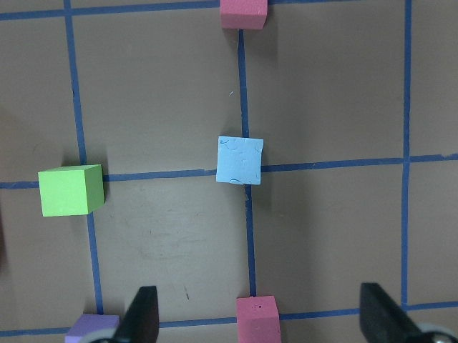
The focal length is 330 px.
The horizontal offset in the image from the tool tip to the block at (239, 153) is 0.4 centimetres to the left.
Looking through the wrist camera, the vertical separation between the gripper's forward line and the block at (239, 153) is 5.1 centimetres up.
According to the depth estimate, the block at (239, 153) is 43.3 centimetres from the camera.
